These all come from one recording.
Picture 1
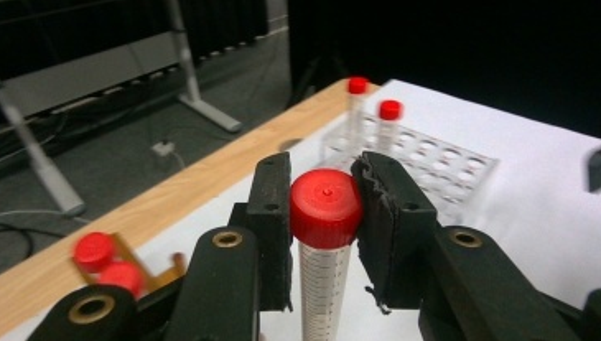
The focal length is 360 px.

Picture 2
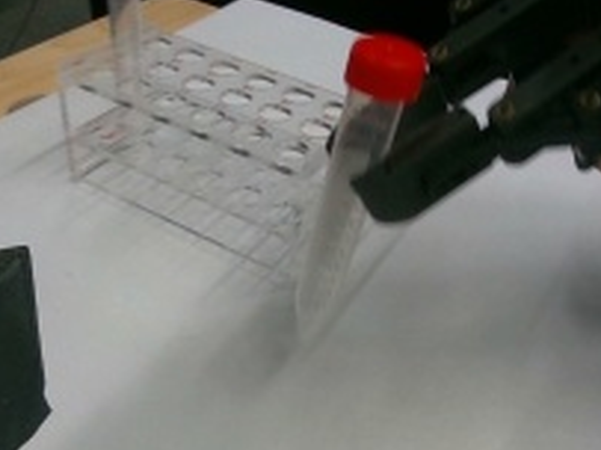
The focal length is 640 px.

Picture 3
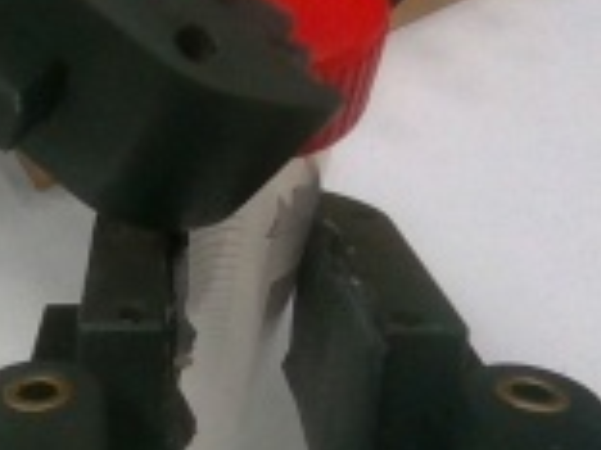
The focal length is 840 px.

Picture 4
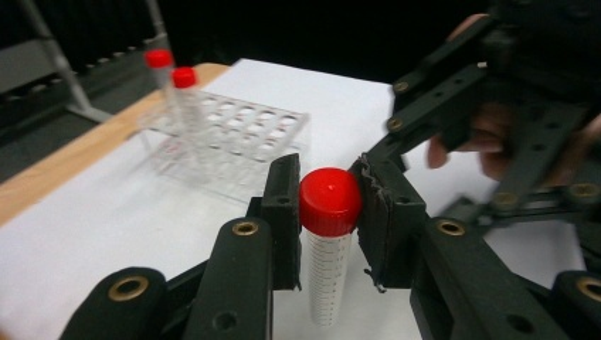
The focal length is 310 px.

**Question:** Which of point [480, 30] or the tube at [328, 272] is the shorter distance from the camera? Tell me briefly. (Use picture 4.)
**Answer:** It's the tube at [328, 272].

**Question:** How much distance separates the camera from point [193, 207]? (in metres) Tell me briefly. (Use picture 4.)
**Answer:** Point [193, 207] sits about 0.31 metres away.

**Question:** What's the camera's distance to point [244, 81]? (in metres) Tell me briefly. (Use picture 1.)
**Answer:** 2.09 metres, roughly.

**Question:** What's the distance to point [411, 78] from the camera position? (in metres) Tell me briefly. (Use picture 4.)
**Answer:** That's 0.16 metres.

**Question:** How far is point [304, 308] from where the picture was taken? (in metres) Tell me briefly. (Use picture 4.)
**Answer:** Around 0.24 metres.

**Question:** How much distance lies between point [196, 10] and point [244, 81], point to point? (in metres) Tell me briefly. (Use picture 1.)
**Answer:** They're about 0.53 metres apart.

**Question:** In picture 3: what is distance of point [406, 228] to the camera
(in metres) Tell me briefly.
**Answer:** 0.25 metres.

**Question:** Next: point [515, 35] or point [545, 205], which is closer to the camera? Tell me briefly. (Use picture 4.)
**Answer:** Point [545, 205], it seems.

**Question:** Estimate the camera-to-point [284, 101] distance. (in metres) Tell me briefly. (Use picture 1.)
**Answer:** I'd estimate 1.88 metres.

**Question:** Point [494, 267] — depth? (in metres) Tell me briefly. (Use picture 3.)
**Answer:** Approximately 0.25 metres.

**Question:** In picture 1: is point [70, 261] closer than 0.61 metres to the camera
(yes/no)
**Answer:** Yes.

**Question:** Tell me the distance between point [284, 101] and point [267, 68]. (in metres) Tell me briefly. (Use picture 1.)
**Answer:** About 0.46 metres apart.

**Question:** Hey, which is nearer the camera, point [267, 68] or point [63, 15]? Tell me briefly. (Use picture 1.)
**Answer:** Point [63, 15] is nearer the lens.

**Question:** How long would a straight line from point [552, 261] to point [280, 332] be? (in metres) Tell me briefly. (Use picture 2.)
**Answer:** The distance is about 0.17 metres.

